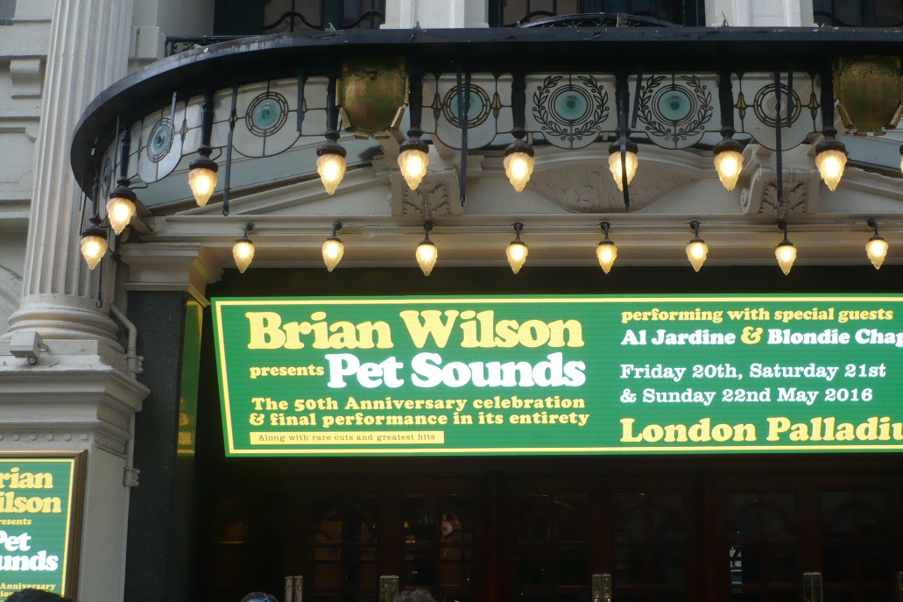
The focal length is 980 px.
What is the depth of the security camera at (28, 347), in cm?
714.5
